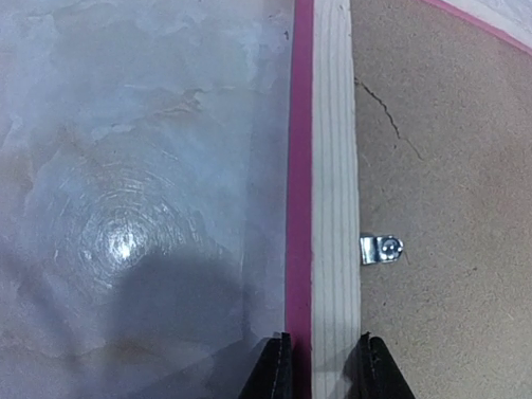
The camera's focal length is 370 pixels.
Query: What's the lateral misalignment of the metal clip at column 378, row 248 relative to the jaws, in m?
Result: 0.018 m to the right.
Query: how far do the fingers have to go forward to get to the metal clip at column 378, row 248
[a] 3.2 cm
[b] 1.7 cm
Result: [a]
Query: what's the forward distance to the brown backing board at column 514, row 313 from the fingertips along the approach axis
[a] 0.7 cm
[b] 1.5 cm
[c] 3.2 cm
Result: [c]
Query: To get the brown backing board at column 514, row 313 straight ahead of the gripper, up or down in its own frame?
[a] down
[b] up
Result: [a]
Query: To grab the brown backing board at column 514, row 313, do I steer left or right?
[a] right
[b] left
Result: [a]
